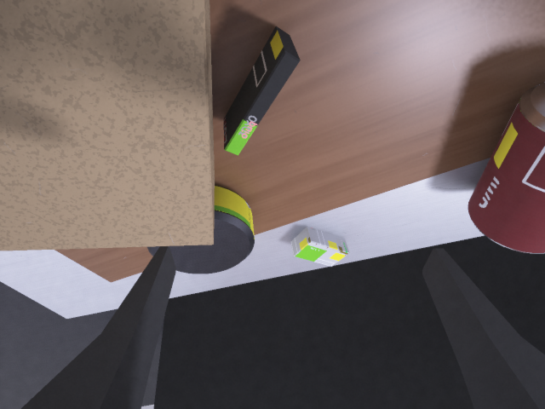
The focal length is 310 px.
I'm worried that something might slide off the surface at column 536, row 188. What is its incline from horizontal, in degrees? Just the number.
53
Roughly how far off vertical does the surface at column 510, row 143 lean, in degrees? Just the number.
11
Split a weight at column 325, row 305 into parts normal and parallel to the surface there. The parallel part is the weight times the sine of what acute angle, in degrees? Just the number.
90
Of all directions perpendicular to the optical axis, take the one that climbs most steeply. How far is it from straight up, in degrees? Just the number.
42
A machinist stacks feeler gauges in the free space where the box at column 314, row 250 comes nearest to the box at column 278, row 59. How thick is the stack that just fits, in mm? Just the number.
131
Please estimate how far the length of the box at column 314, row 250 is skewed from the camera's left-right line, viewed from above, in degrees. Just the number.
33
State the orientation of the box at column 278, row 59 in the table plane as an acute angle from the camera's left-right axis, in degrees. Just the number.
58
